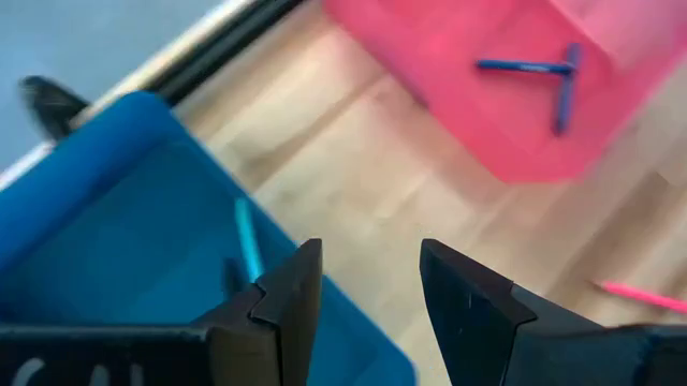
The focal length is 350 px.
Prompt: If the dark blue bin seen at (120,242) gets towed away from the middle of the image, which side goes first, left or right?
Response: left

Prompt: To push the pink pencil seen at (620,290) off the nearer of the photo's left and right edges, which side of it do I poke, right or left?
Response: left

